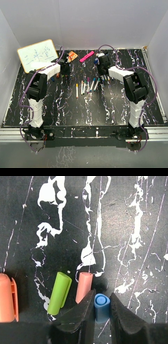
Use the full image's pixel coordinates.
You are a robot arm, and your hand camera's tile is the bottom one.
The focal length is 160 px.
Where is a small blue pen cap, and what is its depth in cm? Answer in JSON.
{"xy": [101, 304], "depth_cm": 12.5}
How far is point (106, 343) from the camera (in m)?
0.183
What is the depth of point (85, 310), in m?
0.095
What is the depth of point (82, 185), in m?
0.130
